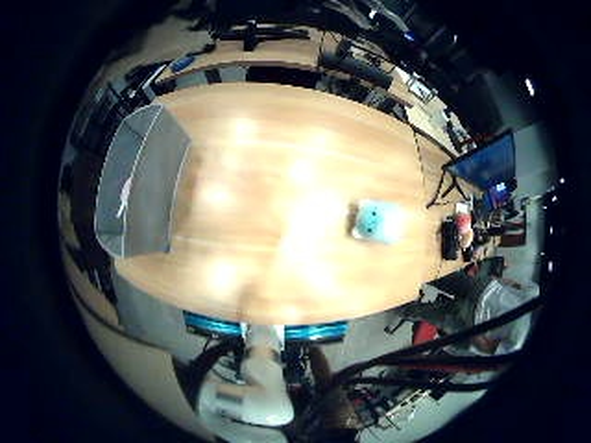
The spot at pixel (366, 235) appears at a camera distance of 0.316m.
The range from the camera to the spot at pixel (379, 239) is 0.298m.
The spot at pixel (285, 233) sits 0.333m from the camera.
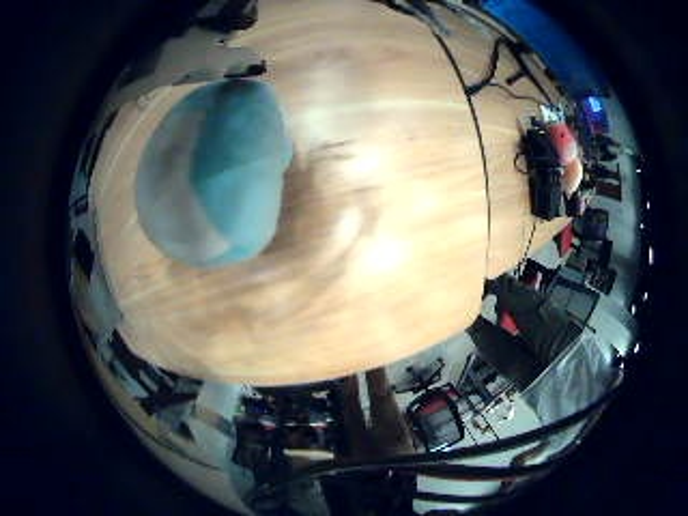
The spot at pixel (366, 280) appears at a camera distance of 0.160m.
The range from the camera to the spot at pixel (409, 239) is 0.157m.
The spot at pixel (454, 355) sits 1.419m from the camera.
